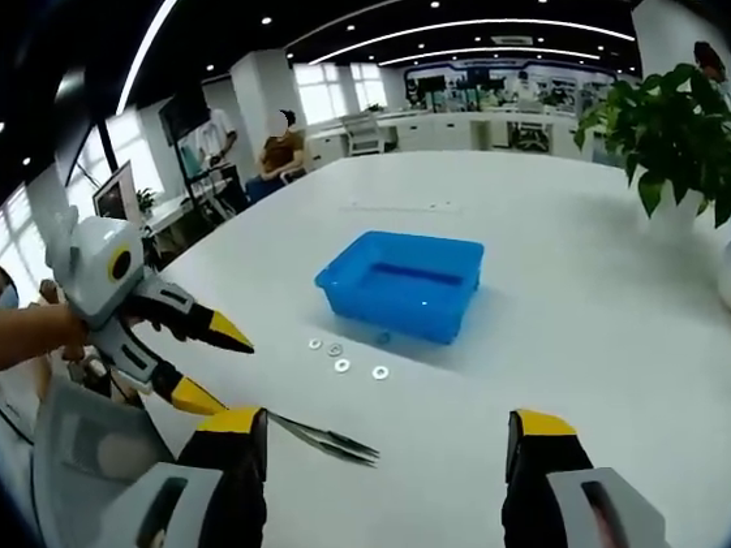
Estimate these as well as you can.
How far away from the viewer does point (280, 445) sit? Give it in centimeters. 21.7 cm
how far the tweezers @ (323, 439) from point (280, 445)
Give it in centimeters. 4.5 cm
distance from camera to the tweezers @ (323, 439)? Give it in centimeters. 21.7 cm
Camera-to-point (502, 444) range? Give it in centimeters. 17.2 cm
Who is nearer to the camera, point (321, 48) or point (542, 352)? Point (542, 352)
how far is point (502, 444) from point (542, 352) in real life
Give it in centimeters. 10.8 cm
Find the distance between point (322, 139) and the camera. Give it in centimeters. 332.8 cm
